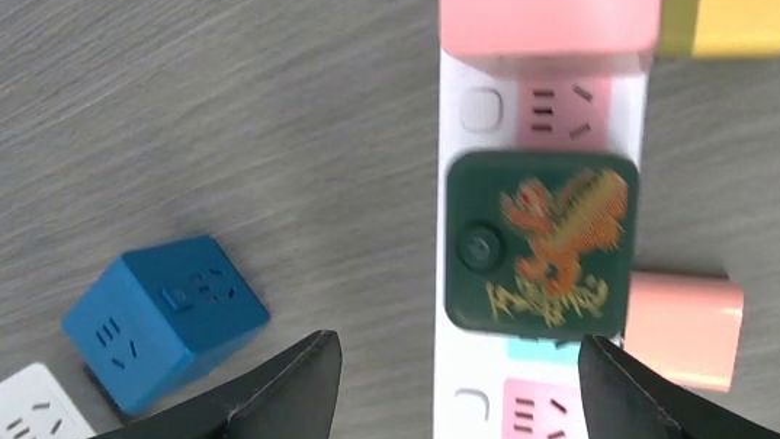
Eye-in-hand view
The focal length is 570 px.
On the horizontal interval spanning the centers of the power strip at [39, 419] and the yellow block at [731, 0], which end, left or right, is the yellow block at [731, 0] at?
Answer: right
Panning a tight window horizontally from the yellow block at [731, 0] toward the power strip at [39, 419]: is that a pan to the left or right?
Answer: left
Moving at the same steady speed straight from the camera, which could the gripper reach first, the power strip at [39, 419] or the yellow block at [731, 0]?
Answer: the yellow block
